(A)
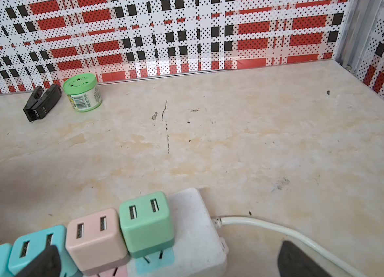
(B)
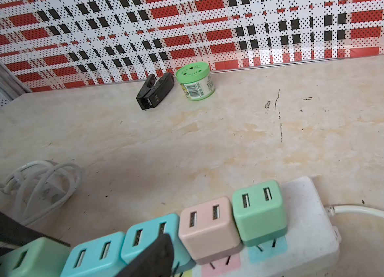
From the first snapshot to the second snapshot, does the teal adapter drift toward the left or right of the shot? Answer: Right.
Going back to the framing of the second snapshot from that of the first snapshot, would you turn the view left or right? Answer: Left.
